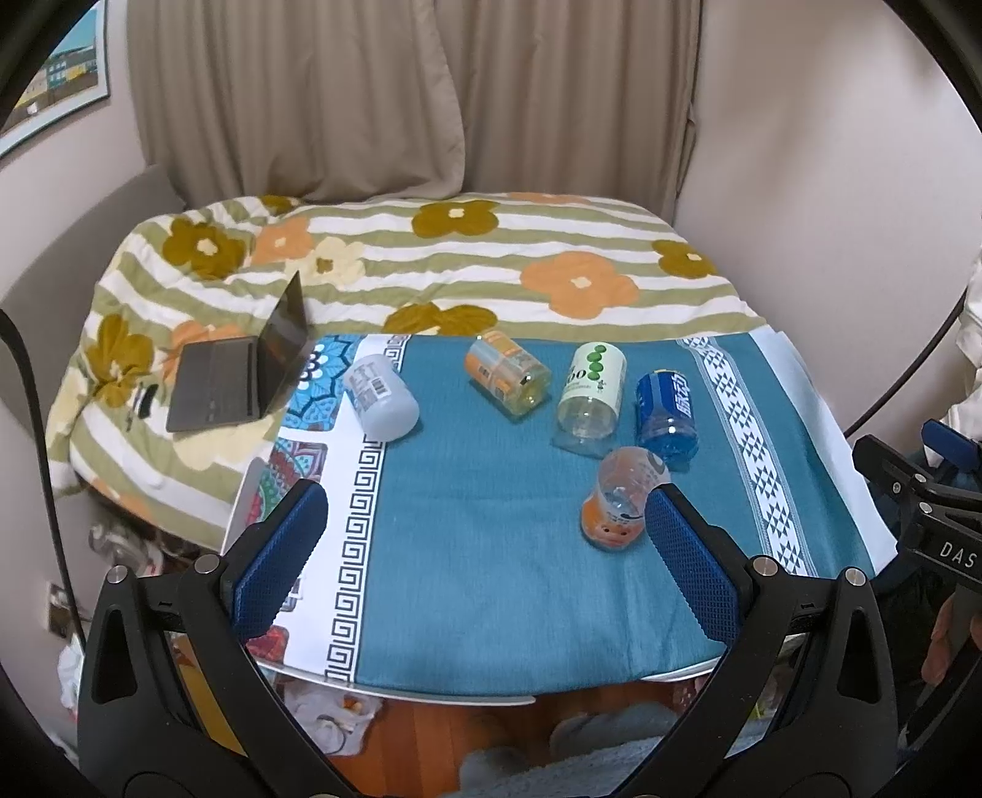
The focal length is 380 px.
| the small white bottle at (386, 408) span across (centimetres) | 6 |
